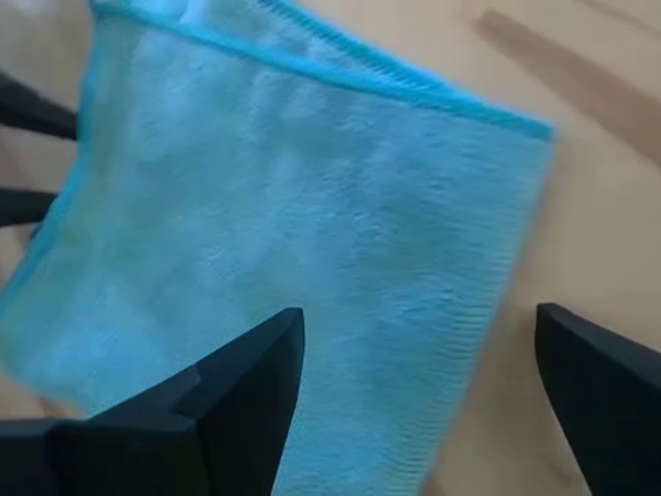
Has the spot at column 102, row 185 got more than 0.092m of space between it and the camera? Yes or no?
yes
From the camera, how far is the spot at column 68, row 258? Answer in a sentence.
The spot at column 68, row 258 lies at roughly 0.212m from the camera.
Which is further into the scene, the spot at column 351, row 412 or the spot at column 43, row 465? Answer in a sentence.
From the camera's viewpoint, the farther of the spot at column 351, row 412 and the spot at column 43, row 465 is the spot at column 351, row 412.
